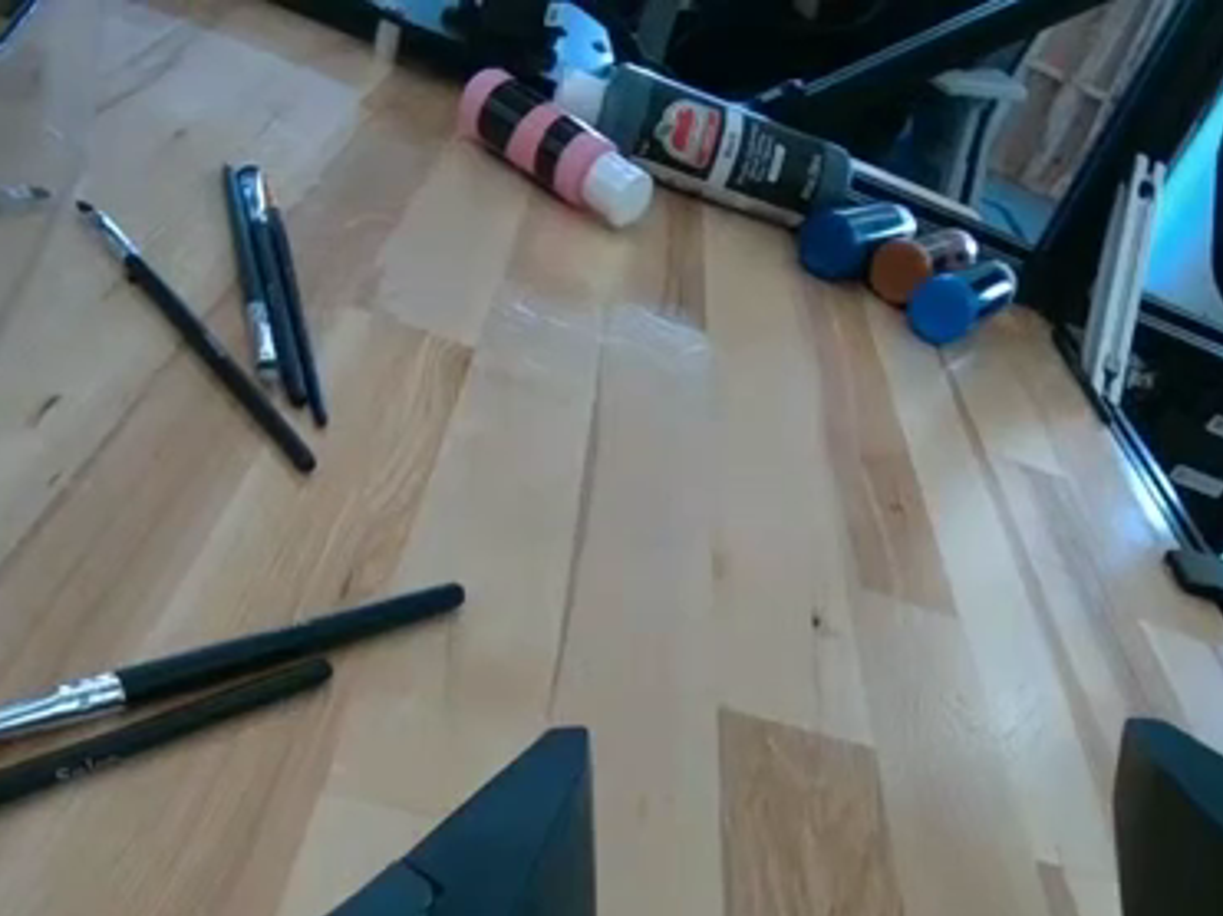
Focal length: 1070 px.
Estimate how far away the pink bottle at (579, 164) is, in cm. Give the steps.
Physical size ≈ 10.5 cm
Edges: (466, 91), (646, 208)
Size in pixels = √((646 − 466)² + (208 − 91)²) = 215 px
Depth = focal length × physical size ÷ size in pixels = 1070 × 10.5 ÷ 215 = 52.3 cm
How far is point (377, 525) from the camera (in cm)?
28.2
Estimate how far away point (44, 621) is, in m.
0.219
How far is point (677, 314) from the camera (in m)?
0.461
